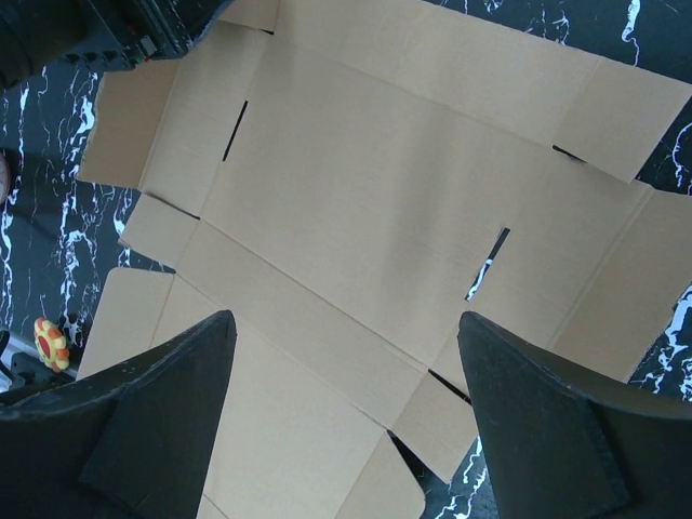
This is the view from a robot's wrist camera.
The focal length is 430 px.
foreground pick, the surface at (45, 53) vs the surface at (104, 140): surface at (45, 53)
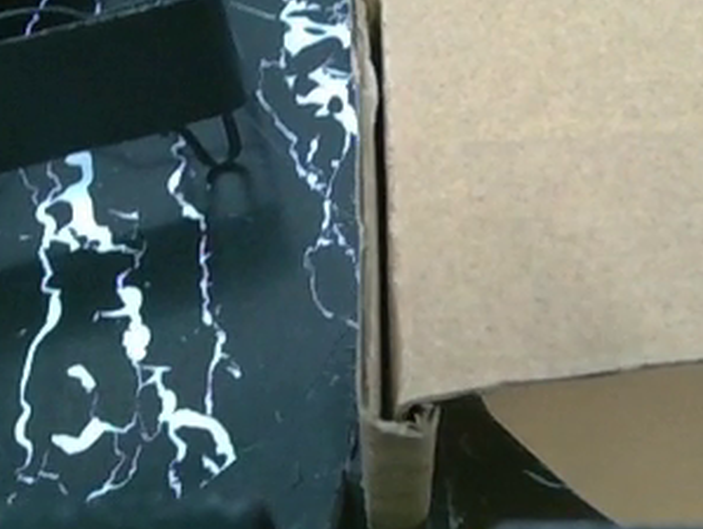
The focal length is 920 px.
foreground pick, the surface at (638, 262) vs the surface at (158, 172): surface at (638, 262)
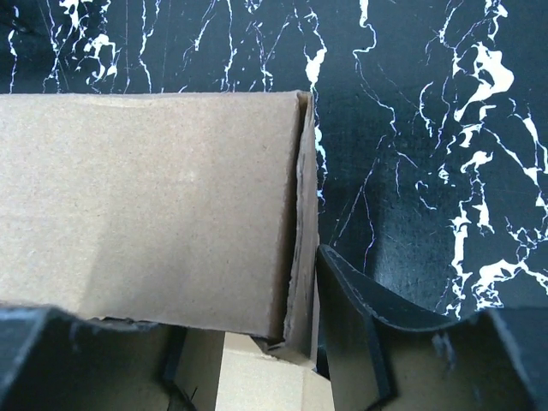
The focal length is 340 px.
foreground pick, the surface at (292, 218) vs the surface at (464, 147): surface at (292, 218)
